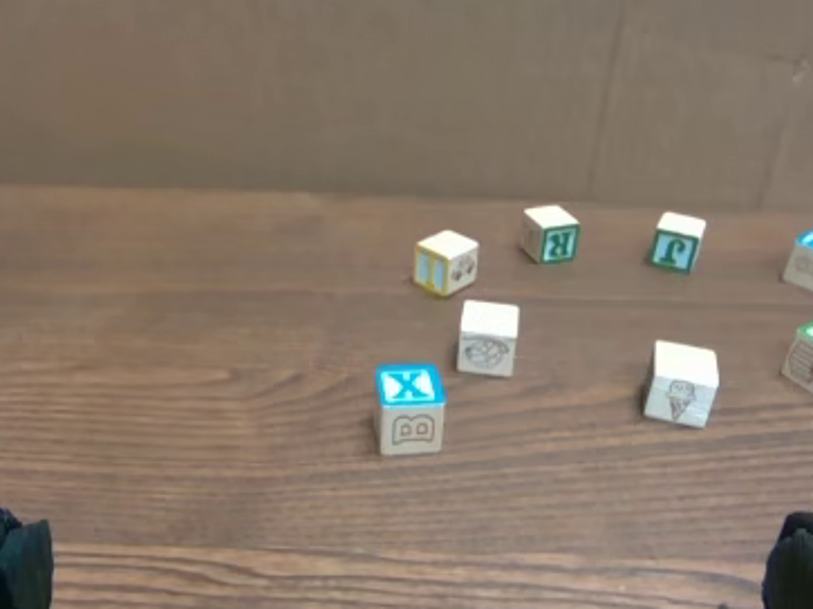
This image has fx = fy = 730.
To grab the white block at pixel (x=487, y=319), do I steer left or right?
(A) right
(B) left
Answer:
A
Approach-axis distance from fingertips to the white block at pixel (x=487, y=319), please.
(A) 462 millimeters
(B) 282 millimeters
(C) 172 millimeters
(D) 758 millimeters
Answer:
B
